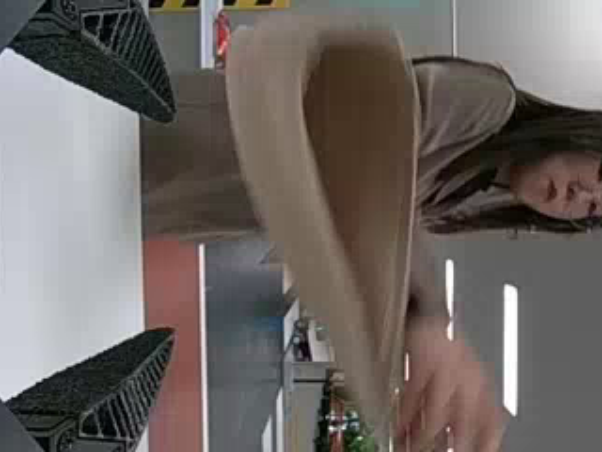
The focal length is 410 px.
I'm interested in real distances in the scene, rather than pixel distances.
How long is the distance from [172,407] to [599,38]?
123.06 inches

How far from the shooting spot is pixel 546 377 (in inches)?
124.00

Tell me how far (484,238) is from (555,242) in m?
1.697

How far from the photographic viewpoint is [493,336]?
4.368 meters

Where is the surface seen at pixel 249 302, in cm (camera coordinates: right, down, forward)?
(-54.8, 82.4, 448.2)

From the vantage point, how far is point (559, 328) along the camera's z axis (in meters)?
2.942

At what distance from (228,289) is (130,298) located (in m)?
3.300

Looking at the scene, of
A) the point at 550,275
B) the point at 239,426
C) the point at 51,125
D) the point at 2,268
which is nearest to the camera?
the point at 2,268

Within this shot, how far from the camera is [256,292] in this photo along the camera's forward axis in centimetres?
488.4

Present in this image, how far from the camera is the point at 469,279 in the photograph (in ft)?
17.198

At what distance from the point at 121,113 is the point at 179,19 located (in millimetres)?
1879

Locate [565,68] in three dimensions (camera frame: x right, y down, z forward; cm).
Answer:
(130.5, -77.8, 188.7)

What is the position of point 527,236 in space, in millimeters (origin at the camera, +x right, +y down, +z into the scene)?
(2037, 93, 3486)

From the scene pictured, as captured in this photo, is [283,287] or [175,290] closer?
[175,290]

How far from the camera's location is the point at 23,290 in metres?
0.369

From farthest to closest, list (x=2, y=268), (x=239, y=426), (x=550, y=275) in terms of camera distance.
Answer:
(x=239, y=426) > (x=550, y=275) > (x=2, y=268)

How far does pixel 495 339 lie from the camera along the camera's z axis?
4285 millimetres

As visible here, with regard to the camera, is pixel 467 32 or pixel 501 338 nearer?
pixel 467 32

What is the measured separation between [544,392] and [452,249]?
3090mm

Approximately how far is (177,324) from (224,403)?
54.10 inches

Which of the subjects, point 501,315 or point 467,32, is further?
point 501,315

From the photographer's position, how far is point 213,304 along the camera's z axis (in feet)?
11.002

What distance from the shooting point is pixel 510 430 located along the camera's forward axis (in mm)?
3875
